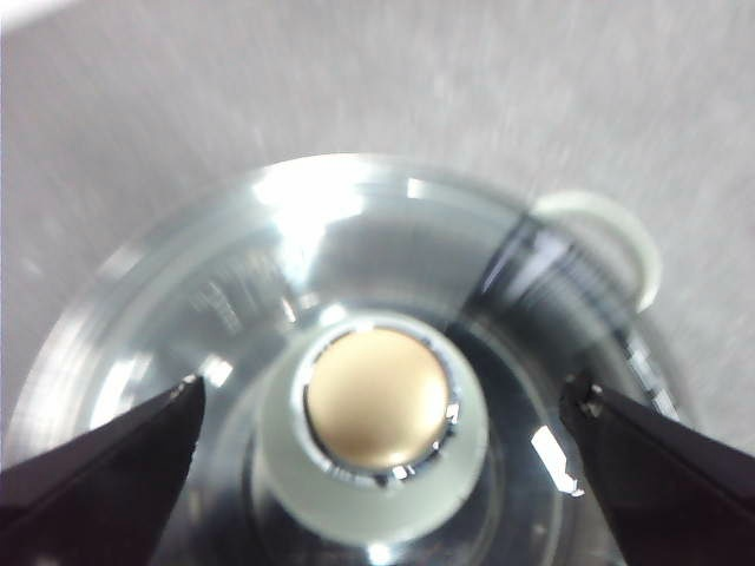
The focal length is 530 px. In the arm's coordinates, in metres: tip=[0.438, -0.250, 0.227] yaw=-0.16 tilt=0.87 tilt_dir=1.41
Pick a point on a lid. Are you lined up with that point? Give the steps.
Lid: at (413, 447)
Where the gripper would land, going straight down: (385, 412)
Error right in the picture ~ 0.008 m
Error up in the picture ~ -0.010 m
Picture right, in the arm's axes = (cos(yaw), sin(yaw)) = (cos(-0.16), sin(-0.16)) = (0.987, -0.159)
Picture up, in the arm's axes = (-sin(yaw), cos(yaw)) = (0.159, 0.987)
Move = error right * picture right + error up * picture up = 0.008 * (0.987, -0.159) + (-0.010) * (0.159, 0.987) = (0.006, -0.011) m
New position = tip + move = (0.438, -0.250) + (0.006, -0.011) = (0.444, -0.261) m
Distance to move = sqrt(0.006**2 + (-0.011)**2) = 0.013 m
Lined up (within 0.02 m)? 0.013 < 0.02, so yes
